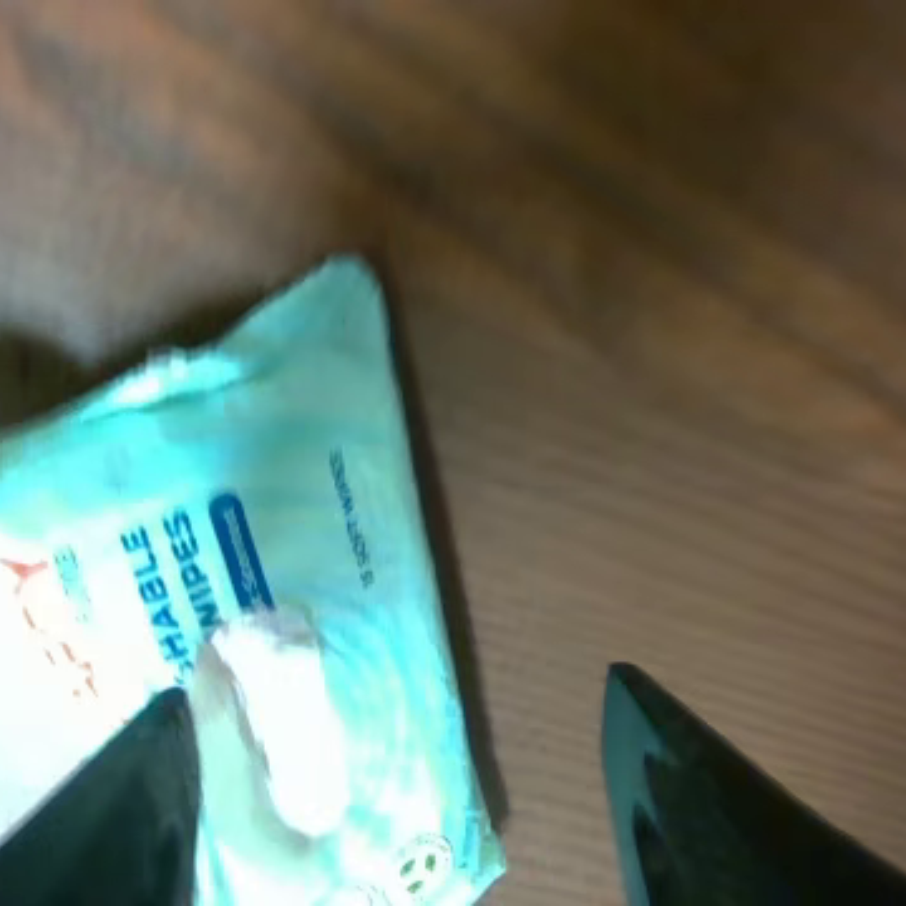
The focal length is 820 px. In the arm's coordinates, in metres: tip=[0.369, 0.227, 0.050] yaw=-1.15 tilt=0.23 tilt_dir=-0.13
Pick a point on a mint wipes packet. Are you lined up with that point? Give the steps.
Mint wipes packet: at (192, 524)
Where the gripper would land: (354, 637)
Error right in the image ≈ -0.022 m
Error up in the image ≈ 0.020 m
Image right, in the arm's axes = (cos(yaw), sin(yaw)) = (cos(-1.15), sin(-1.15)) = (0.408, -0.913)
Image up, in the arm's axes = (-sin(yaw), cos(yaw)) = (0.913, 0.408)
Move = error right × image right + error up × image up = -0.022 × (0.408, -0.913) + 0.020 × (0.913, 0.408) = (0.009, 0.028) m
Goal = tip + move = (0.369, 0.227) + (0.009, 0.028) = (0.378, 0.255) m
Length of the move = √(0.009² + 0.028²) = 0.029 m
Lined up (within 0.02 m)? 0.029 ≥ 0.02, so no
